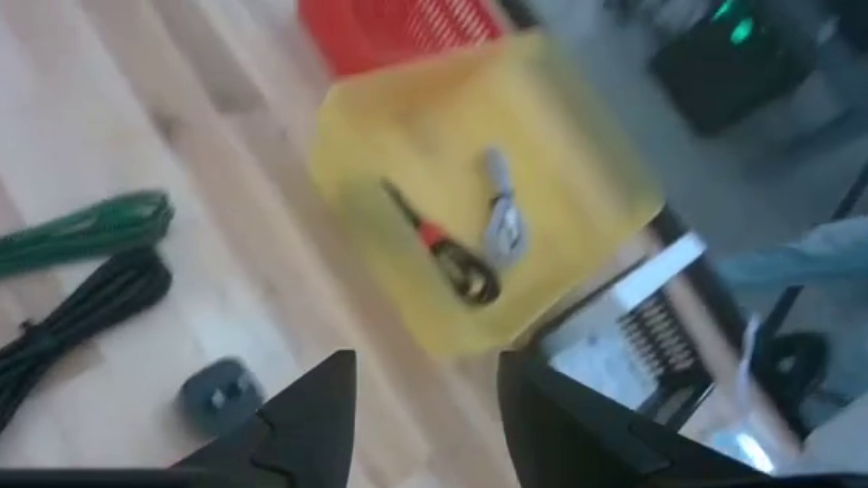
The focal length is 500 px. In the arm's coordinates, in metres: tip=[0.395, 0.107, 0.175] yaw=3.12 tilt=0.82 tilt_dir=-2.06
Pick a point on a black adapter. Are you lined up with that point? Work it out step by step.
Black adapter: pixel (217, 389)
Where the gripper would land if lowered vertically: (247, 427)
Gap right in the image ≈ -0.023 m
Gap up in the image ≈ 0.014 m
Image right, in the arm's axes = (cos(yaw), sin(yaw)) = (cos(3.12), sin(3.12)) = (-1.000, 0.022)
Image up, in the arm's axes = (-sin(yaw), cos(yaw)) = (-0.022, -1.000)
Move = gap right * image right + gap up * image up = -0.023 * (-1.000, 0.022) + 0.014 * (-0.022, -1.000) = (0.023, -0.015) m
Target = tip + move = (0.395, 0.107) + (0.023, -0.015) = (0.418, 0.092) m
Length of the move = sqrt(0.023^2 + (-0.015)^2) = 0.027 m
Lined up (within 0.02 m)? 0.027 >= 0.02, so no
